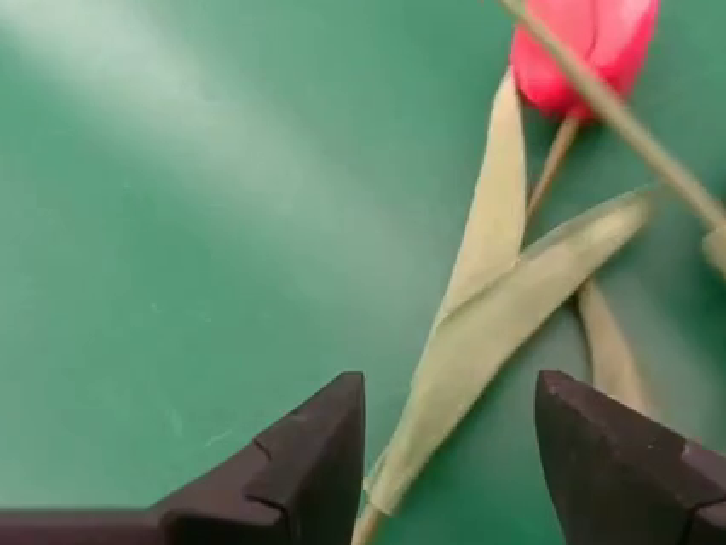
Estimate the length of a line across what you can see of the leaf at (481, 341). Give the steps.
True size ~ 8.3 cm
Endpoints: (377, 461), (601, 205)
Apparent size = sqrt((601 - 377)**2 + (461 - 205)**2) = 340 px
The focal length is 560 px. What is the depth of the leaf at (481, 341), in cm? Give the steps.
Distance from the camera = focal length * true size / apparent size = 560 * 8.3 / 340 = 13.7 cm
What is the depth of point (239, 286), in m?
0.164
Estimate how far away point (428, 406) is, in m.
0.129
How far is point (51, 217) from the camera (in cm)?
19.0
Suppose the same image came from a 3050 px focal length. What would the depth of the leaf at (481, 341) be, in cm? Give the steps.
Distance from the camera = focal length * true size / apparent size = 3050 * 8.3 / 340 = 74.5 cm
